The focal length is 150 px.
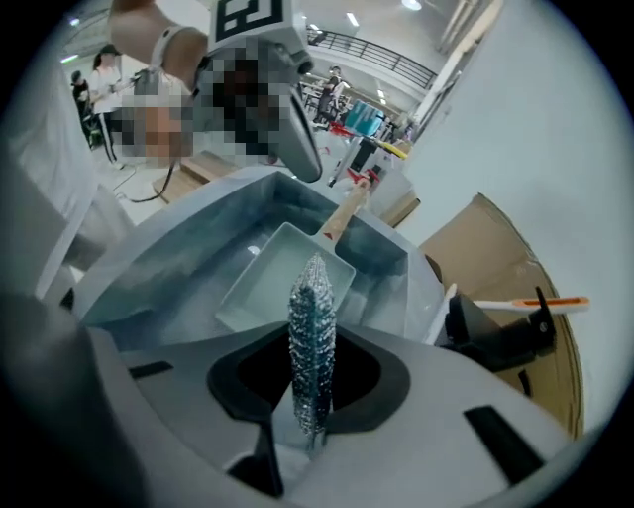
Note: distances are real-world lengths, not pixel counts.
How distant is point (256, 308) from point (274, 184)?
0.863 feet

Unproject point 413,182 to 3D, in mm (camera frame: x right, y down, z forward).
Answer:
(732, -505, 948)

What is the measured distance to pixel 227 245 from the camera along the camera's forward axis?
0.283 m

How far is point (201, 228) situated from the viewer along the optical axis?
0.195m

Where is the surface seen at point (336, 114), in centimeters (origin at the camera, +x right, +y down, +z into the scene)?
(43.3, -286.9, 252.4)

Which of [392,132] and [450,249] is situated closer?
[450,249]

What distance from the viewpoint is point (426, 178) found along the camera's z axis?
2.509 feet

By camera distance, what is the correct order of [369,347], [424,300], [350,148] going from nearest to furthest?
[369,347]
[424,300]
[350,148]

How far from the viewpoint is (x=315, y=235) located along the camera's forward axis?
27.0 centimetres

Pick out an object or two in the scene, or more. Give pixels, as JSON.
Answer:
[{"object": "scrubber", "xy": [312, 318]}]

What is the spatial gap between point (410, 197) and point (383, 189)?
215 mm

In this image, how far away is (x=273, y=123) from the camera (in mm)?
93

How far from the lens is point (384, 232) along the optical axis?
30.0 cm

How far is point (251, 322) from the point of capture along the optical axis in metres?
0.218

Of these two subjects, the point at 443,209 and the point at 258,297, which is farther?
the point at 443,209

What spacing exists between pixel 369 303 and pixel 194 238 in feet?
1.201

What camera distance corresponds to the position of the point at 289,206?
0.354 meters

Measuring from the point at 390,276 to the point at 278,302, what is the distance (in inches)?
9.48
